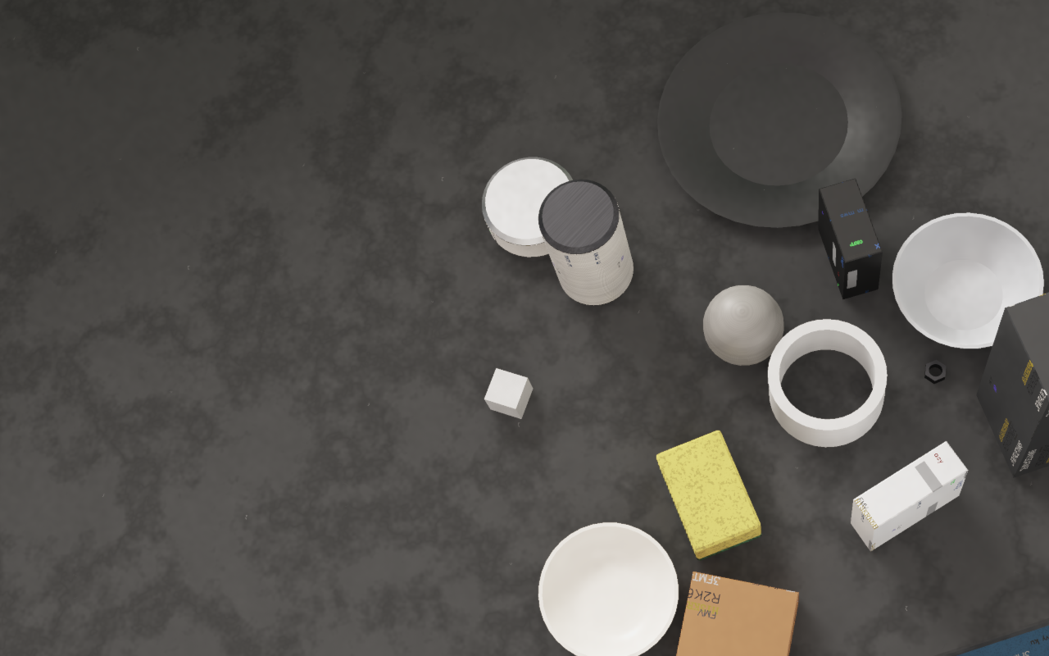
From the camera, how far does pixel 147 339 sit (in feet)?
4.673

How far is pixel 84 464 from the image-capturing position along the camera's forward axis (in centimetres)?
139.1

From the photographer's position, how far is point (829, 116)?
138.5 centimetres

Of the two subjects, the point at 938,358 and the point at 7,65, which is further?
the point at 7,65

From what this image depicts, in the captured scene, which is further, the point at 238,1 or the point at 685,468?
the point at 238,1

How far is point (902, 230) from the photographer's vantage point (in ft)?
4.398

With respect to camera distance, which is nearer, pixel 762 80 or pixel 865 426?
pixel 865 426

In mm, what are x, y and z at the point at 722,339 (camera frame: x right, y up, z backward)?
(161, -9, -1275)

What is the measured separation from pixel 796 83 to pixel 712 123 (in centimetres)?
8.3

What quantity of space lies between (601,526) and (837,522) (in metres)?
0.190

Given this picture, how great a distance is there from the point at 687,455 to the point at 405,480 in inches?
9.66

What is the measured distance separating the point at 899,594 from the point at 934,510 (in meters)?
0.073

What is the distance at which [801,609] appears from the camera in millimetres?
1243

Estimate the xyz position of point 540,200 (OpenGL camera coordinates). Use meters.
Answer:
(0.014, 0.111, -1.368)

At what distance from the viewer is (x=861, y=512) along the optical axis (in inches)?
46.79

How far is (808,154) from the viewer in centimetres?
137.5

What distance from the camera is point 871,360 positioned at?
4.137 ft
